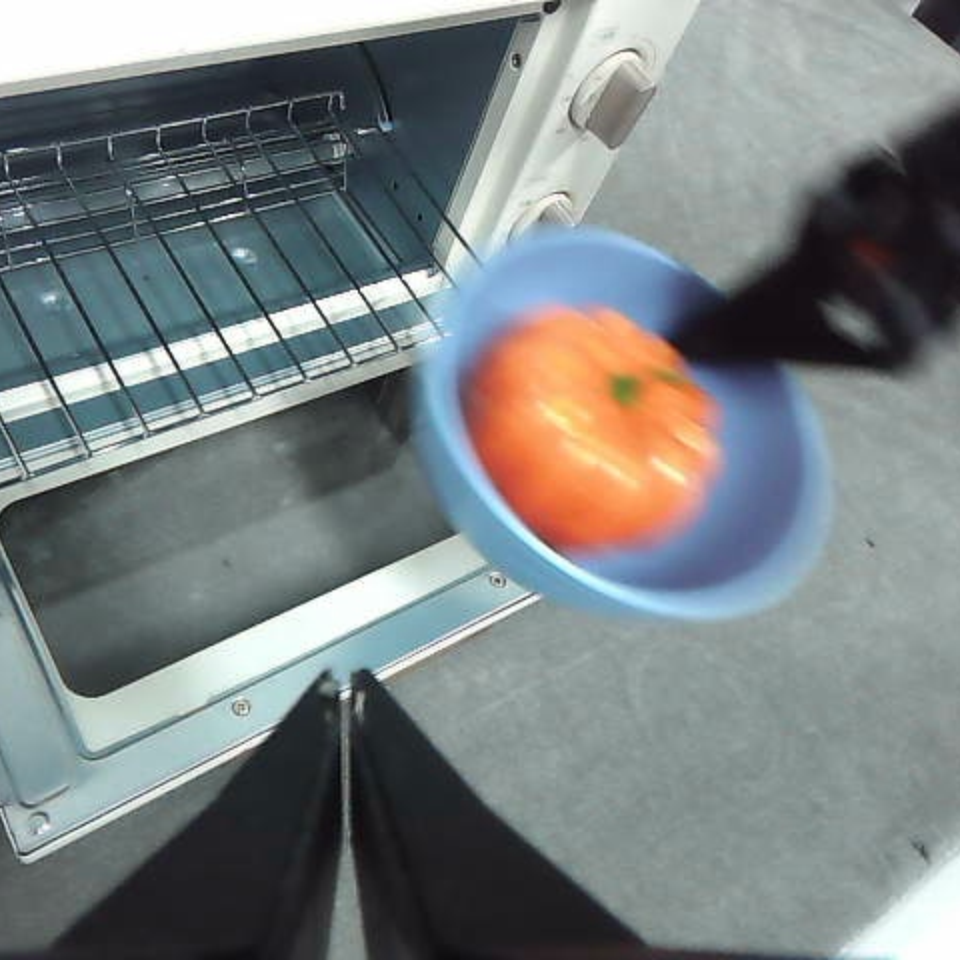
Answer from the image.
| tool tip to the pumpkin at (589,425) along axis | 16.7 cm |
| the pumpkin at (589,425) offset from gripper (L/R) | 7.5 cm to the right |
